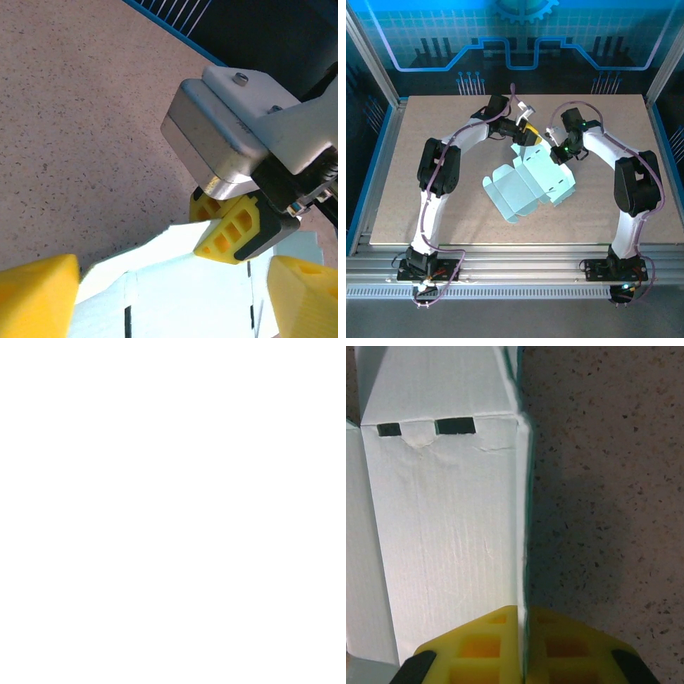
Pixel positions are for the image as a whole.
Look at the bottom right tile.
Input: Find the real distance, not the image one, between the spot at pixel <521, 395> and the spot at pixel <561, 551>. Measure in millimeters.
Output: The distance is about 88 mm.
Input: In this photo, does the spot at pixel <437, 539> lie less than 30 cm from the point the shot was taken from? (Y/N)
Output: Y
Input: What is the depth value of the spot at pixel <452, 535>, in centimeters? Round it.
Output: 12 cm, roughly.
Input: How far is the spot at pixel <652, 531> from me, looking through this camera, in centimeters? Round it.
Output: Roughly 14 cm.
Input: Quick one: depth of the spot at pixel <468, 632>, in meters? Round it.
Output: The camera is 0.07 m from the spot at pixel <468, 632>.
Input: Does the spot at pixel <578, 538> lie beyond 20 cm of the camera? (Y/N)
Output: N
